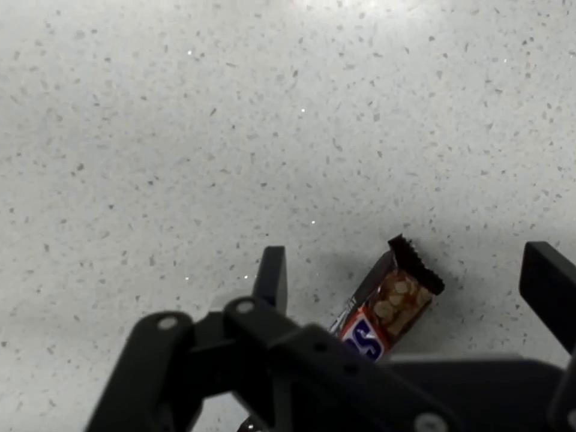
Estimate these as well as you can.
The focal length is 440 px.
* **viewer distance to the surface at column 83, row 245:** 21.2 cm
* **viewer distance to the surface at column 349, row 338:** 19.6 cm
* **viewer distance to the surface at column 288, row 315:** 21.9 cm
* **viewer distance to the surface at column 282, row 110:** 19.8 cm
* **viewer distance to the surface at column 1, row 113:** 20.0 cm
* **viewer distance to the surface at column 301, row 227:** 20.9 cm
